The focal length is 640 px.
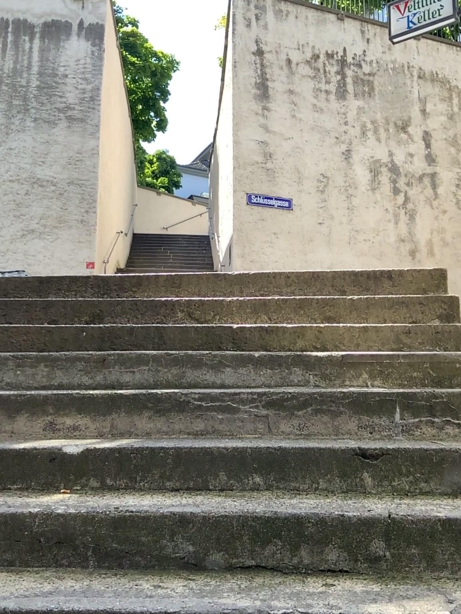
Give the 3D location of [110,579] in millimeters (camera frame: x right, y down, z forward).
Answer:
(-301, 687, 1588)

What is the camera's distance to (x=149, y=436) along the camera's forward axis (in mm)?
2190

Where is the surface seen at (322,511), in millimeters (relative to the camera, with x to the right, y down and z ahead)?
(264, 585, 1804)

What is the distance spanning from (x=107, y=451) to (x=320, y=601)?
0.94m

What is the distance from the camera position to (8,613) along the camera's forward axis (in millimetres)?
1427

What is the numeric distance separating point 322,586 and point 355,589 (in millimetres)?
81

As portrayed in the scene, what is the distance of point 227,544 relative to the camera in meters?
1.72

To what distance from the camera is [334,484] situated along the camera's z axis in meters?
1.94

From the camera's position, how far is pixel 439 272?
11.1 feet

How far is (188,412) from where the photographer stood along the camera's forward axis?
2.36m

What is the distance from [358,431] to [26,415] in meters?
1.22

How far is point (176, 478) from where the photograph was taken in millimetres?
2005

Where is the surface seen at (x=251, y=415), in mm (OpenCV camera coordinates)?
(75, 397, 2310)

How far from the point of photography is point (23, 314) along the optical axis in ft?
11.3

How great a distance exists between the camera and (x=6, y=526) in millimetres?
1786
